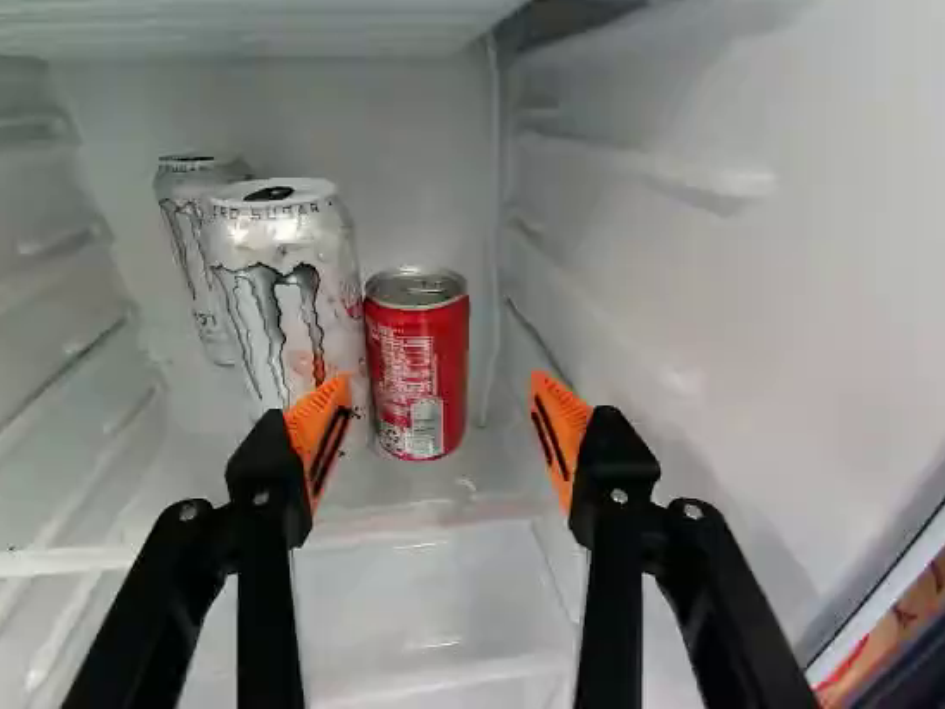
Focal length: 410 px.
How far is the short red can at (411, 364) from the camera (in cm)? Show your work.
Real size ≈ 5.4 cm
Edges: (368, 364), (468, 364)
Size in the image = 468 - 368 = 100 px
Depth = focal length · real size / size in the image = 410 · 5.4 / 100 = 22.1 cm
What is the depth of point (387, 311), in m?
0.203
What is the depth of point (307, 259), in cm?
17.1
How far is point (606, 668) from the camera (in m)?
0.081
